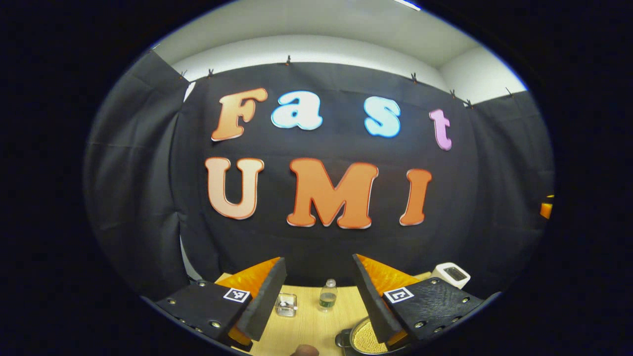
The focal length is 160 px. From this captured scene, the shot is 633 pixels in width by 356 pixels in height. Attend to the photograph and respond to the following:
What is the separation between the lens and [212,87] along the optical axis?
0.576m

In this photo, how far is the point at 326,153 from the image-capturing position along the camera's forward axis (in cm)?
62.1

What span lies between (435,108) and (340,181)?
724 millimetres

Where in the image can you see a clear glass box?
(286, 304)

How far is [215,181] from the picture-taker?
0.618 metres

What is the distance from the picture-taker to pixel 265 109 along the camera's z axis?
23.45 inches

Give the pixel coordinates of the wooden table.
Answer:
[312, 326]

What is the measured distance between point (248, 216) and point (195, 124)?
0.599 m

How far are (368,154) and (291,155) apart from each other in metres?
0.316

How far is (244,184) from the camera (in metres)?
0.625

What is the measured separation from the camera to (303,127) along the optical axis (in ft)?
1.974

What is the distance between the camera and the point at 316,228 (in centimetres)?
64.9

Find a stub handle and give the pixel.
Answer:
[341, 339]

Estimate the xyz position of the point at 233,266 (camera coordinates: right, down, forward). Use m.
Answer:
(-0.463, 0.550, 0.675)

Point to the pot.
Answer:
(365, 339)

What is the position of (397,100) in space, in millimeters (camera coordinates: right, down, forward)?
(400, -446, 606)

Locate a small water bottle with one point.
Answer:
(327, 295)

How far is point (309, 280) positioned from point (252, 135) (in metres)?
0.844

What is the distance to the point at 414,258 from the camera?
2.174 feet
